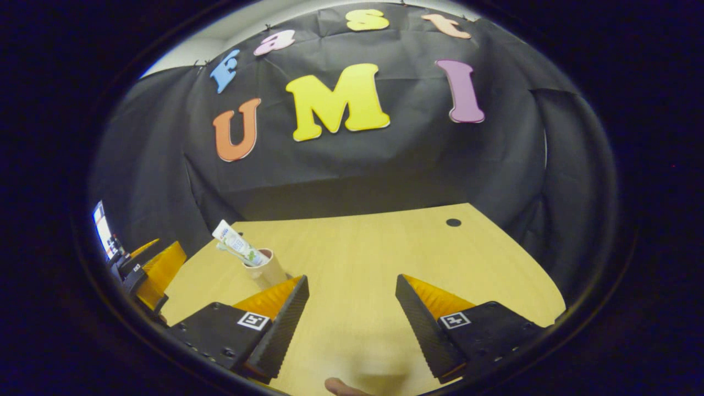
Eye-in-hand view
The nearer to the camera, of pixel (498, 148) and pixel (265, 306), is pixel (265, 306).
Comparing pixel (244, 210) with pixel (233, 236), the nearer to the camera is pixel (233, 236).
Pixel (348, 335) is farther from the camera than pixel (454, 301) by 165 millimeters.
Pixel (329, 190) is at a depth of 628 millimeters.
